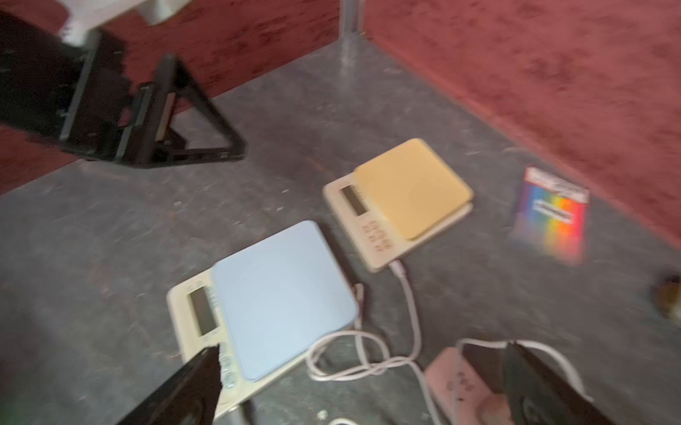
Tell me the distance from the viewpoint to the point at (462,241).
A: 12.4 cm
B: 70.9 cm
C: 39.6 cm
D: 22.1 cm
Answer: C
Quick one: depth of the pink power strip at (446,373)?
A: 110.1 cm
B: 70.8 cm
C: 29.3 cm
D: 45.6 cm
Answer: C
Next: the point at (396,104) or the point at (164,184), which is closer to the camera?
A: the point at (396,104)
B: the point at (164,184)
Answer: B
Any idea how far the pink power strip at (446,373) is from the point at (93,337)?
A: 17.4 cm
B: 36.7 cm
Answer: B
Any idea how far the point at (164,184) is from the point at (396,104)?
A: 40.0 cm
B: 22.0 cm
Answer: A
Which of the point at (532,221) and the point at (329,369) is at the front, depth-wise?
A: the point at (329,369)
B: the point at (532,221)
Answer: A
